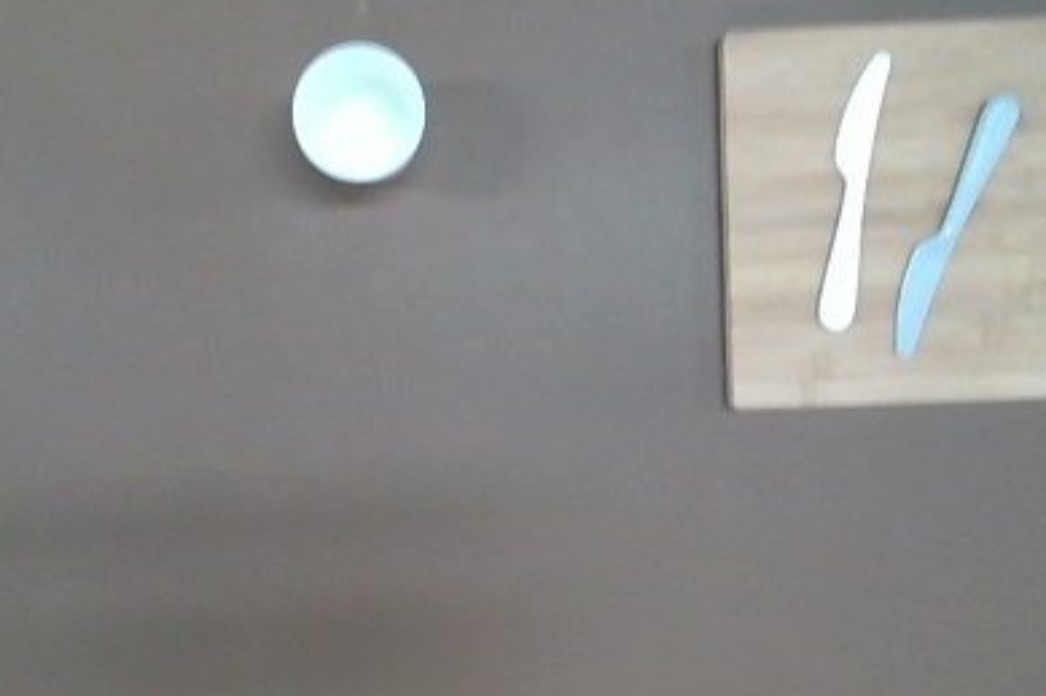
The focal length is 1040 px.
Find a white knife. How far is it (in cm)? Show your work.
Position in the image: (840, 291)
Endpoints: (832, 329), (868, 60)
Size in the image = sqrt((868 - 832)**2 + (329 - 60)**2) = 271 px
Actual size ~ 16.8 cm
Distance = focal length * actual size / size in the image = 1040 * 16.8 / 271 = 64.5 cm
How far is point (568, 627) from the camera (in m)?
0.69
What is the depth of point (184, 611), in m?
0.70
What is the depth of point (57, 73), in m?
0.68
